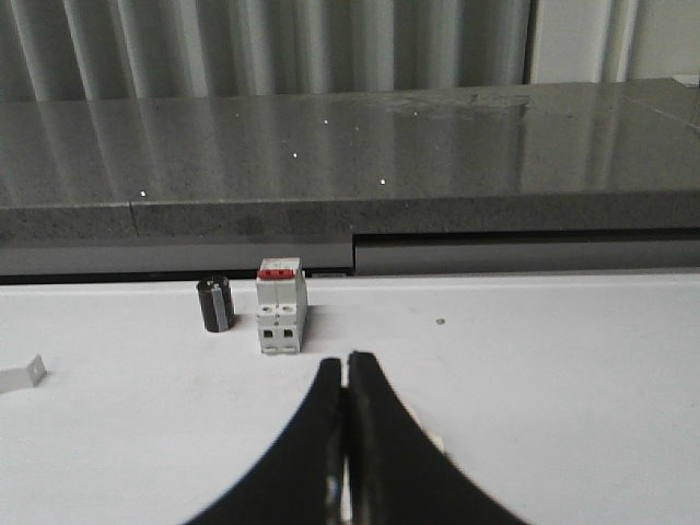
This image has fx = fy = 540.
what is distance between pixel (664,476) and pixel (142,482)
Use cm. 34.2 centimetres
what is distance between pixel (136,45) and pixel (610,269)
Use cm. 95.4 centimetres
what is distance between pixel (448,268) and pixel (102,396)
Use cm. 36.3 centimetres
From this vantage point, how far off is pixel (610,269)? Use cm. 58.9 centimetres
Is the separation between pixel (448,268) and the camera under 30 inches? Yes
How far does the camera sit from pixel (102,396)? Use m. 0.443 metres
